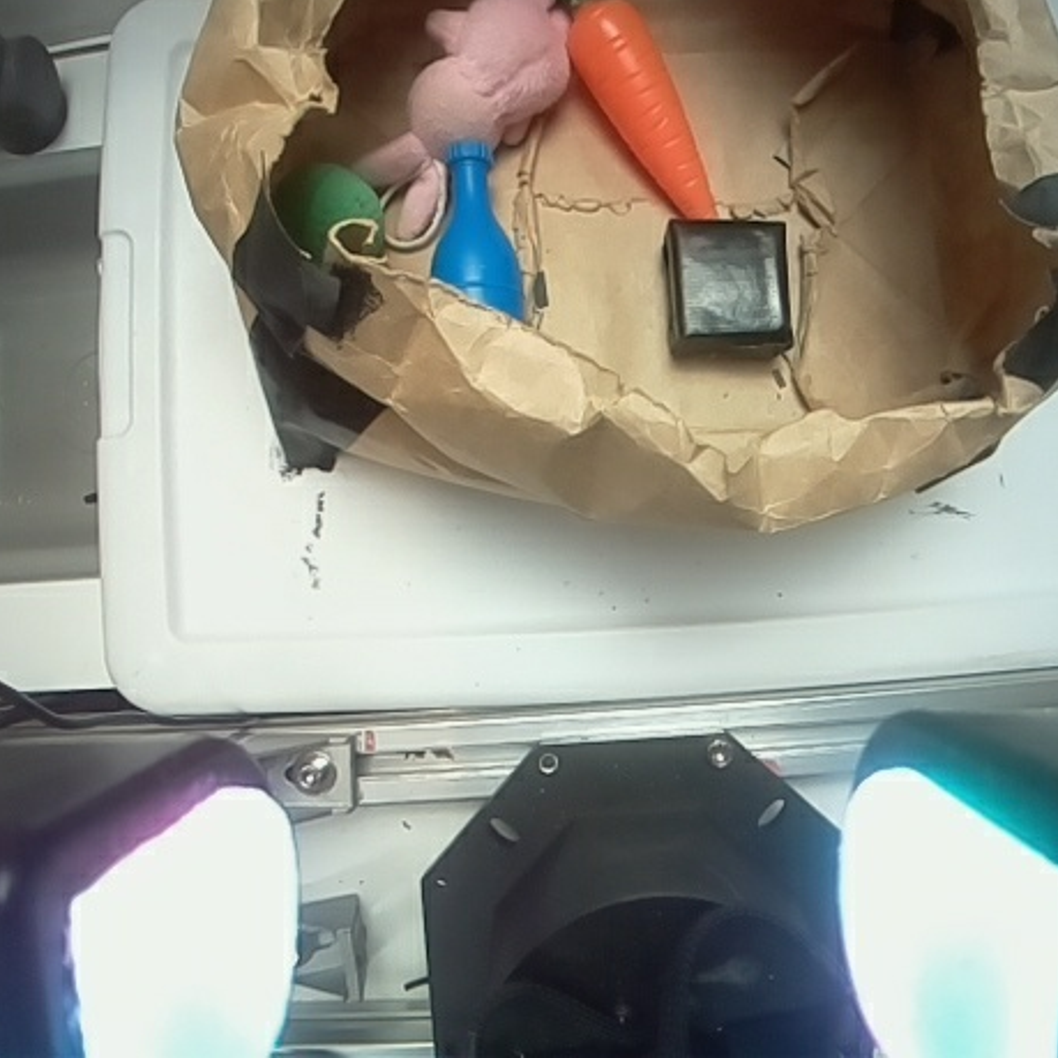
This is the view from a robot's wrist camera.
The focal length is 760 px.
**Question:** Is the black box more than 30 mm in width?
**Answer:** yes

